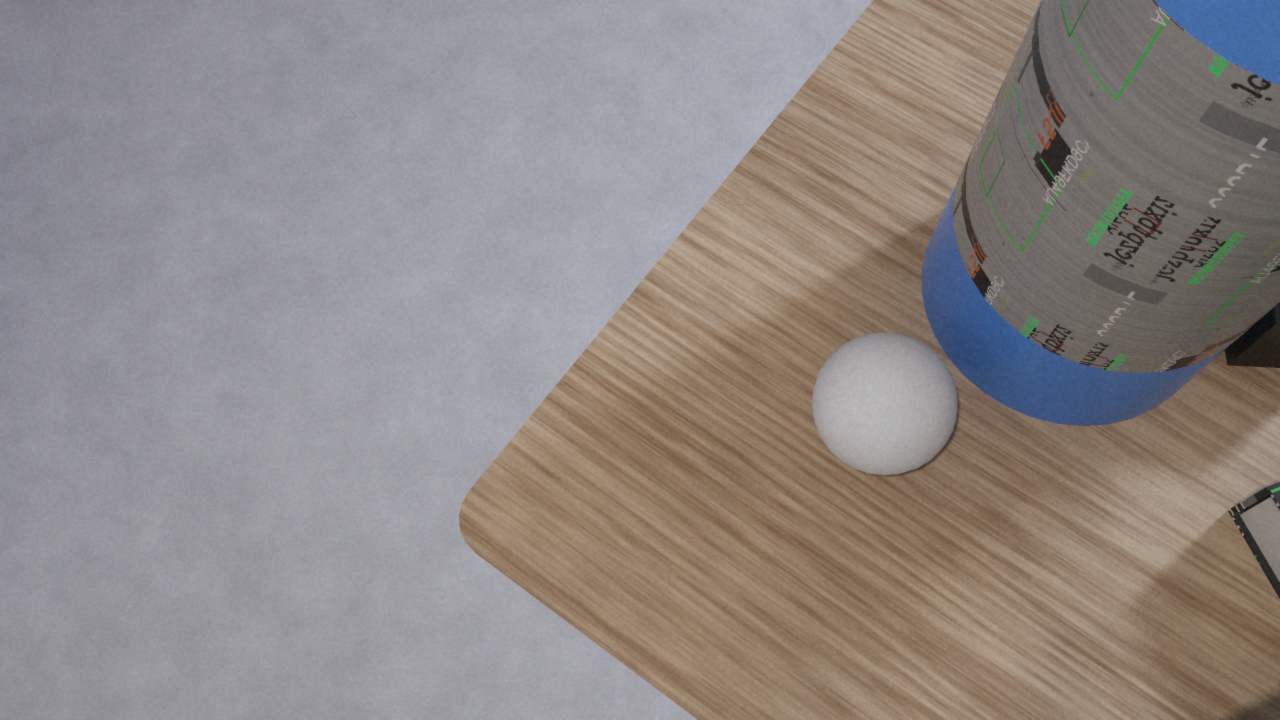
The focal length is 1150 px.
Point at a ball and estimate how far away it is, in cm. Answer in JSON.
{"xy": [884, 403], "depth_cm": 30.1}
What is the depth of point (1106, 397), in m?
0.319
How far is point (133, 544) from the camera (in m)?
1.219
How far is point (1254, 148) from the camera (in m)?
0.214
